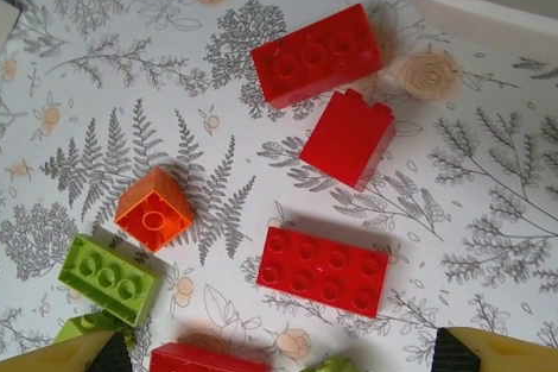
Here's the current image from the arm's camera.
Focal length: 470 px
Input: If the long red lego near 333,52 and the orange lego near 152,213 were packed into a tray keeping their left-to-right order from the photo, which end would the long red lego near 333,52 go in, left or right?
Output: Right.
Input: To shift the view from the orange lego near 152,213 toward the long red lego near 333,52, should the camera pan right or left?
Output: Right.
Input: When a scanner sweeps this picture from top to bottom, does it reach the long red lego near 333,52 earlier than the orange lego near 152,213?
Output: Yes.
